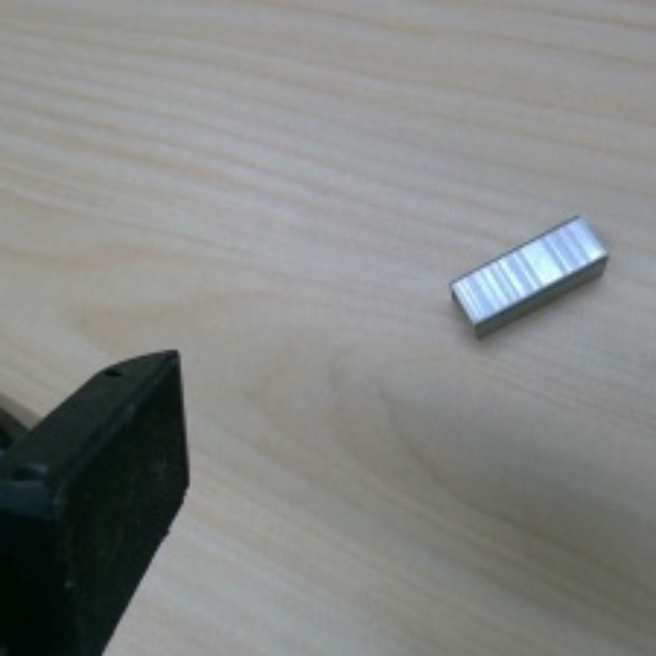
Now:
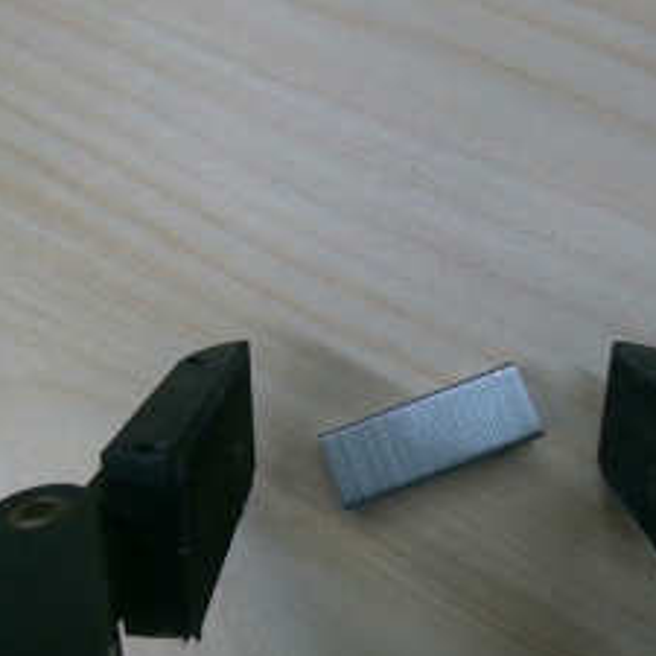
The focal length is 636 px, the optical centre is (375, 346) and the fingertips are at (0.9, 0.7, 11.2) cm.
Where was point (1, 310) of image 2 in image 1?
[208, 252]
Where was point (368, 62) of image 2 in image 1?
[443, 54]
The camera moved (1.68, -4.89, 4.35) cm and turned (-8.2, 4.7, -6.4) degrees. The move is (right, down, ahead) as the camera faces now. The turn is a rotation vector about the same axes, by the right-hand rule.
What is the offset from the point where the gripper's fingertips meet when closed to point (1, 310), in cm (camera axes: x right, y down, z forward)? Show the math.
Same point in image 1: (208, 252)
Lens distortion: small
With the camera's turn undone = (208, 252) rotated by (8.2, -4.7, 6.4) degrees = (162, 130)
Disparity in y = 130 - 310 = -180 px
Pixels from centre = 130 - 346 = -216 px
Depth = (focal length · move down - pixels from centre · move ahead) / disparity = (636 · (-4.89) - (-216) · 4.35) / (-180) = (-3110.04 - (-939.6)) / (-180) = -2170.44 / (-180) = 12.1 cm
Right of the camera = (x - centre x) · depth / focal length = (1 - 375) · 12.1 / 636 = -7.1 cm
Down from the camera = (y - centre y) · depth / focal length = (310 - 346) · 12.1 / 636 = -0.7 cm
Offset = (right, down, depth) - fingertips = (-7.1, -0.7, 12.1) - (0.9, 0.7, 11.2) = (-8.0, -1.4, 0.9) cm
Would closing now pinch that exact spot? no
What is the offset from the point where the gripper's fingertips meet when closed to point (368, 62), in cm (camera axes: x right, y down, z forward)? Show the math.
Same point in image 1: (443, 54)
Lens distortion: small
With the camera's turn undone = (443, 54) rotated by (8.2, -4.7, 6.4) degrees = (434, -54)
Disparity in y = -54 - 62 = -116 px
Pixels from centre = -54 - 346 = -400 px
Depth = (focal length · move down - pixels from centre · move ahead) / disparity = (636 · (-4.89) - (-400) · 4.35) / (-116) = (-3110.04 - (-1740)) / (-116) = -1370.04 / (-116) = 11.8 cm
Right of the camera = (x - centre x) · depth / focal length = (368 - 375) · 11.8 / 636 = -0.1 cm
Down from the camera = (y - centre y) · depth / focal length = (62 - 346) · 11.8 / 636 = -5.3 cm
Offset = (right, down, depth) - fingertips = (-0.1, -5.3, 11.8) - (0.9, 0.7, 11.2) = (-1.0, -6.0, 0.6) cm
Would closing now pinch that exact spot? no
